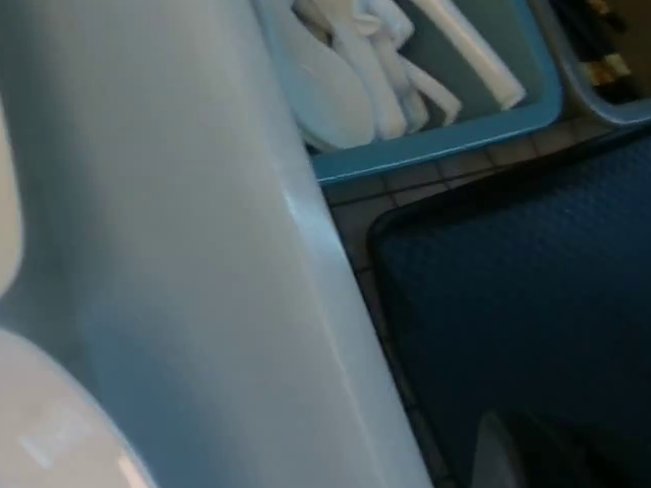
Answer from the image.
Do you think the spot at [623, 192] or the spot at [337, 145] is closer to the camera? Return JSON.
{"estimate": "spot at [337, 145]"}

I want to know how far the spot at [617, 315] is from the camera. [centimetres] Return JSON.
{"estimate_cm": 63.8}

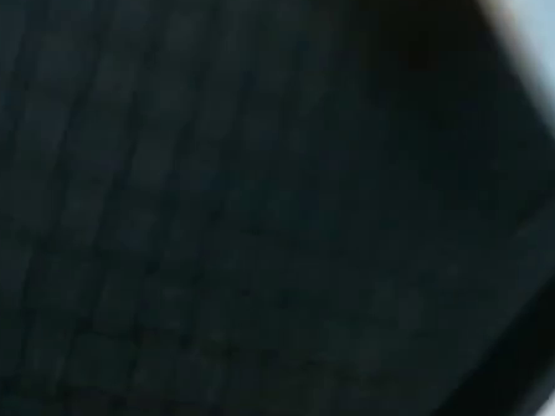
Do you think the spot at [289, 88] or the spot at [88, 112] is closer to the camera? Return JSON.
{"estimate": "spot at [88, 112]"}

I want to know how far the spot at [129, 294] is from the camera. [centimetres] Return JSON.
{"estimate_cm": 16.8}

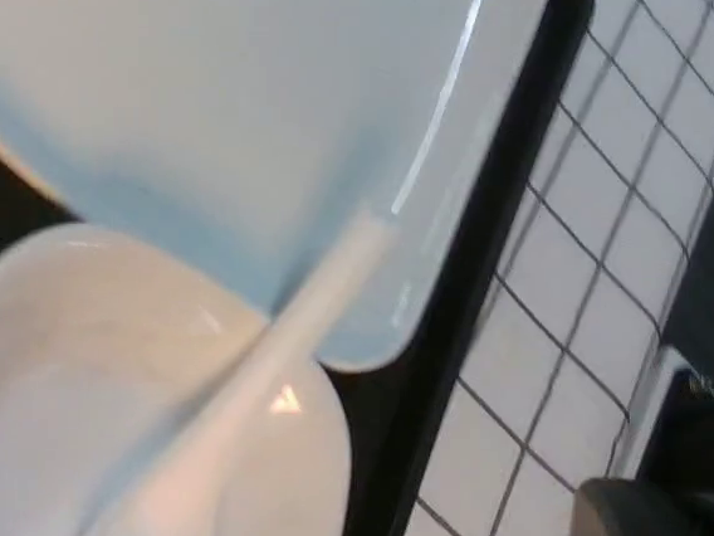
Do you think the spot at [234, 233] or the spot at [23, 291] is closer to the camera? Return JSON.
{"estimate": "spot at [23, 291]"}

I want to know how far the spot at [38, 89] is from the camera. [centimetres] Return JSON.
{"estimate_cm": 30.6}

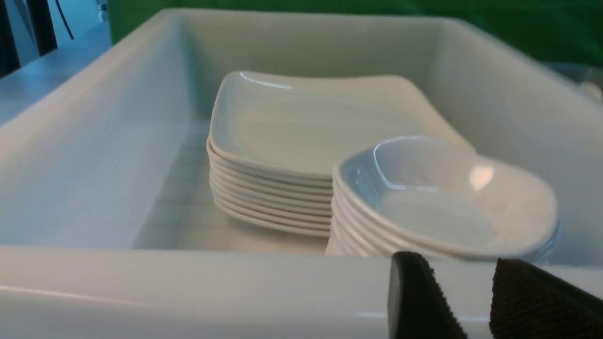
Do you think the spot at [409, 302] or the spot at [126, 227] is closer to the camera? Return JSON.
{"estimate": "spot at [409, 302]"}

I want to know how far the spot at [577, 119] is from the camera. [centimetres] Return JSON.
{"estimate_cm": 32.0}

